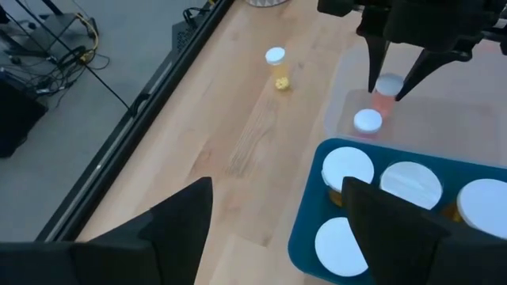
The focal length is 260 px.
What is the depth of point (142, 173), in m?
0.374
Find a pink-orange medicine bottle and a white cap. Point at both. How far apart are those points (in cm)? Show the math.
Pink-orange medicine bottle: at (390, 82), depth ~ 27.0 cm
White cap: at (409, 180), depth ~ 21.3 cm
Difference in the image plane ~ 9.7 cm
Depth difference = 27.0 - 21.3 = 5.7 cm
Total distance = sqrt(difference in the image plane**2 + depth difference**2) = sqrt(9.7**2 + 5.7**2) = 11.3 cm
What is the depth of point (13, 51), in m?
2.390
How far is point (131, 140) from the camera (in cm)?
39.5
